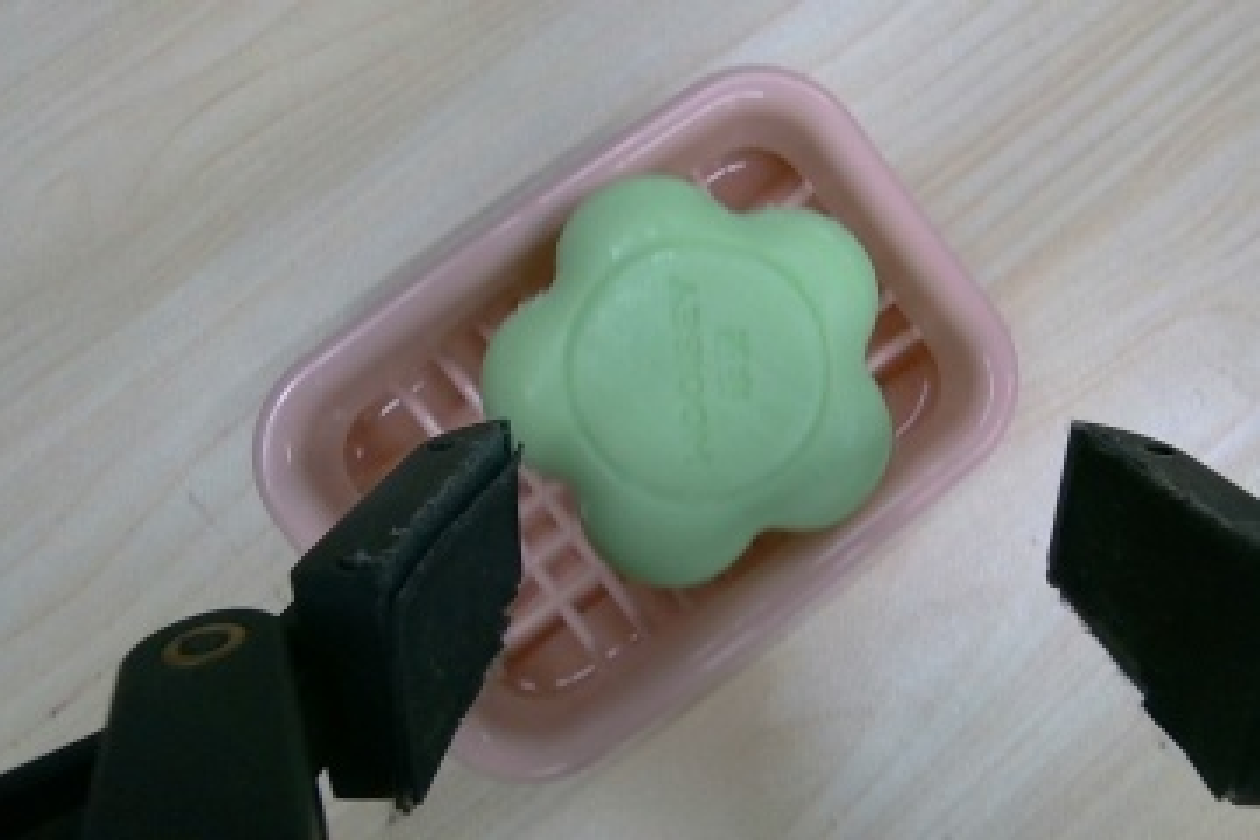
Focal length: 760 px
Is the pale green flower-shaped soap at (680,390) narrow enough for a 4.9 in grip? Answer yes or no.

yes

For reaching the pink plastic slatted soap dish at (621,649), does the pale green flower-shaped soap at (680,390) go up or down in the picture?

down

